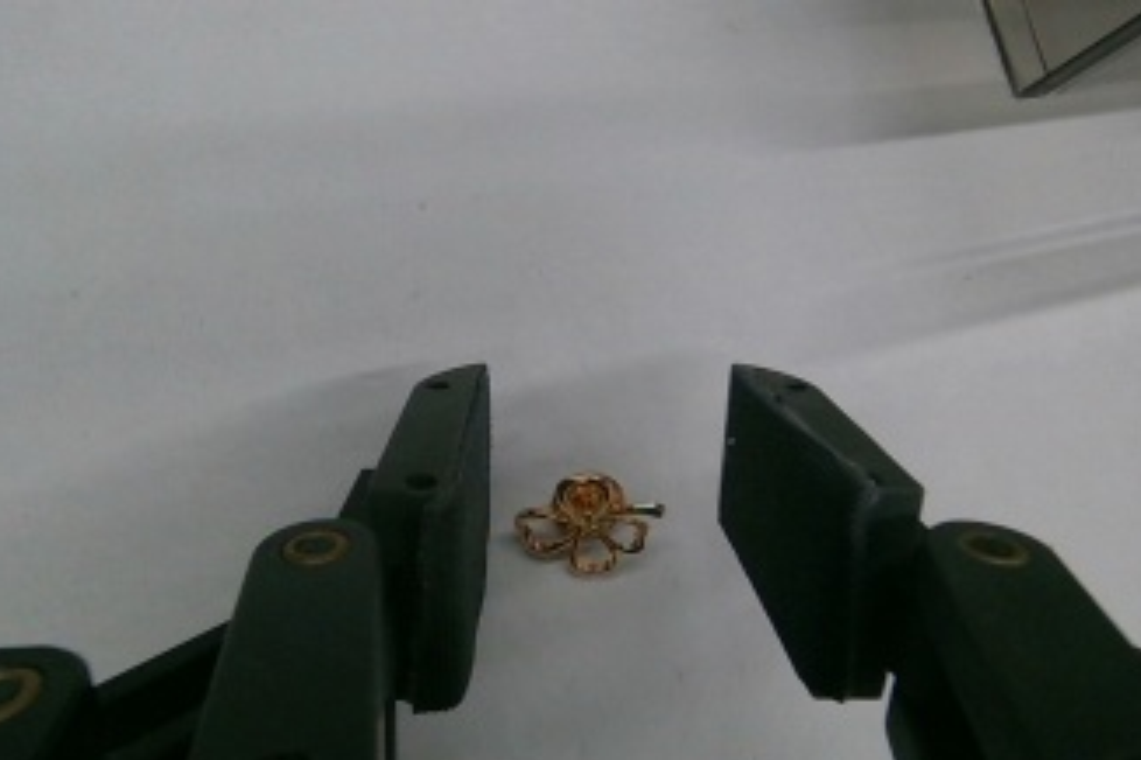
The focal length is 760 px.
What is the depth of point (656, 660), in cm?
11.9
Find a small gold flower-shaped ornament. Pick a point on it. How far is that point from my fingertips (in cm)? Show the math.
Where the fingertips would meet: pixel (621, 471), depth ≈ 11.4 cm
Small gold flower-shaped ornament: pixel (586, 520), depth ≈ 11.6 cm
Forward = object depth − fingertip depth = 11.6 − 11.4 = 0.2 cm
Right of the fingertips ≈ -0.5 cm
Down from the fingertips ≈ 0.8 cm
Total distance = √(forward² + right² + down²) = √(0.2² + (-0.5)² + 0.8²) = 1.0 cm
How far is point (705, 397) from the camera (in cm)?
13.1
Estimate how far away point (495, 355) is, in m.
0.124
